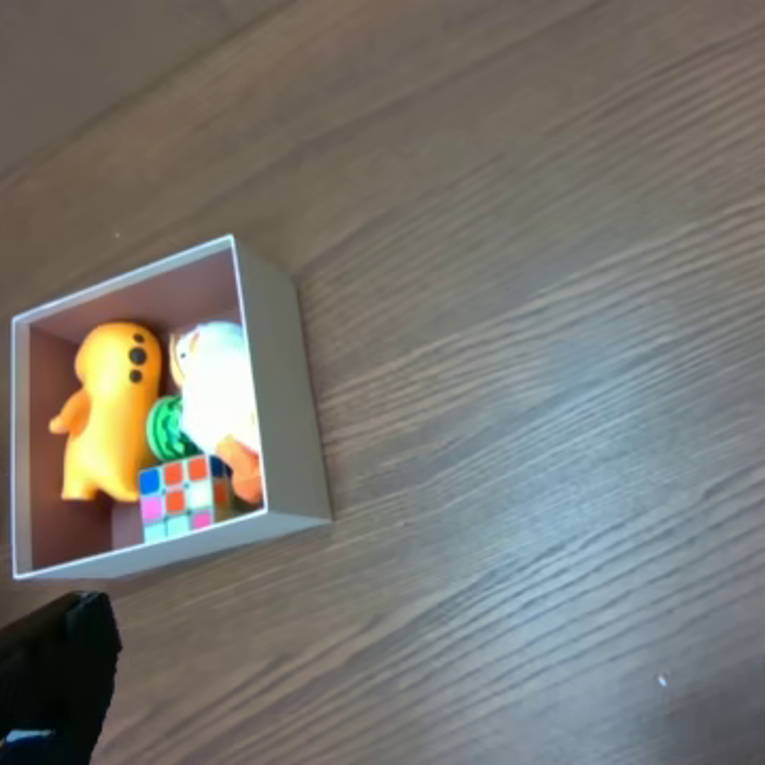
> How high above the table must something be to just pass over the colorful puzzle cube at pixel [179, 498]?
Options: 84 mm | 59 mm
59 mm
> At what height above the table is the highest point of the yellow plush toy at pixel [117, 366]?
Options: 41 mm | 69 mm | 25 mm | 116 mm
69 mm
